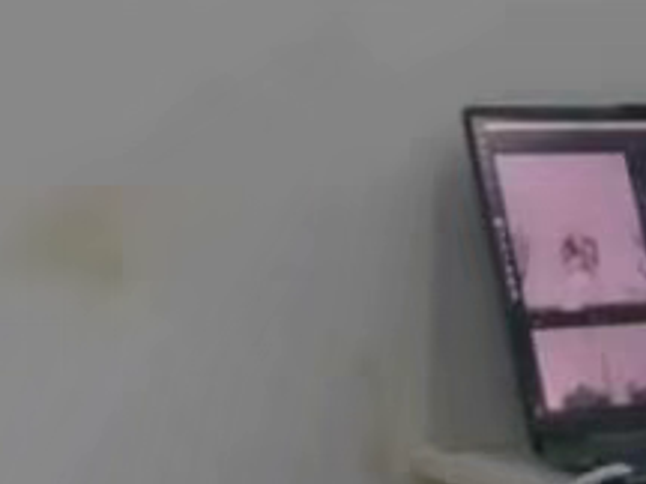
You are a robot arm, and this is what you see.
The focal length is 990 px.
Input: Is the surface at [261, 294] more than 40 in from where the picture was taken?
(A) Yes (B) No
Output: (B)
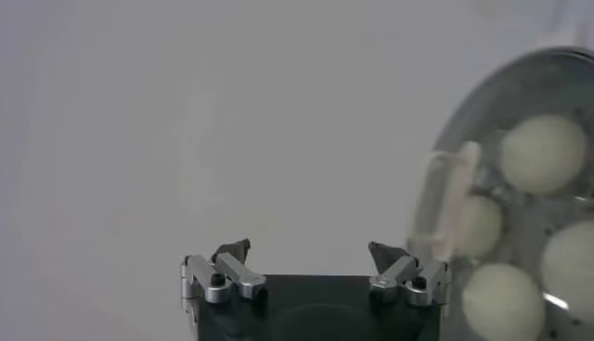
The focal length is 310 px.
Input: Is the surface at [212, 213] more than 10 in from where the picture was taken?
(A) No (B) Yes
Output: (B)
